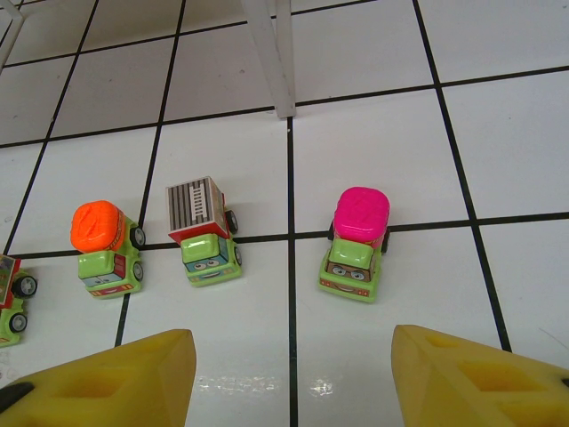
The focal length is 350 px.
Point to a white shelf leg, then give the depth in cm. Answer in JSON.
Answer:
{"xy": [271, 53], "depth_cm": 19.4}

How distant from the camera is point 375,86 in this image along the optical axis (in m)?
0.241

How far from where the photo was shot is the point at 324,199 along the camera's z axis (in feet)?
0.693

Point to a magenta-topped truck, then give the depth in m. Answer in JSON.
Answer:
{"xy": [358, 242], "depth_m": 0.166}

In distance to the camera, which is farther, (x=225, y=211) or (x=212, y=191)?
(x=225, y=211)

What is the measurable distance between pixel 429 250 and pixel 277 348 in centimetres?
9.5

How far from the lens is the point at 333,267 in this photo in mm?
167

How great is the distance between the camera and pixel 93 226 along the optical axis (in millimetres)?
191

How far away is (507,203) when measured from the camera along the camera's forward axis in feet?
0.621

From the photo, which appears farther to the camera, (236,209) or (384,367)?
(236,209)

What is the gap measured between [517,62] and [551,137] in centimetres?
6.1

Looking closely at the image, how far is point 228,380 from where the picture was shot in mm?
177

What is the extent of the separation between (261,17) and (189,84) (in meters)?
0.123

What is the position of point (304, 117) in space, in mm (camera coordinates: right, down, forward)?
(14, -68, 241)

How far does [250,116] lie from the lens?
25.1 centimetres

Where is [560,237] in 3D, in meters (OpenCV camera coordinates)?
(0.140, 0.011, 0.177)

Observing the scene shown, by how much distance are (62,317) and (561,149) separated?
30.8cm

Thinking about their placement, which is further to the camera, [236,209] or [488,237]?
[236,209]

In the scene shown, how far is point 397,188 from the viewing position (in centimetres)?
20.6
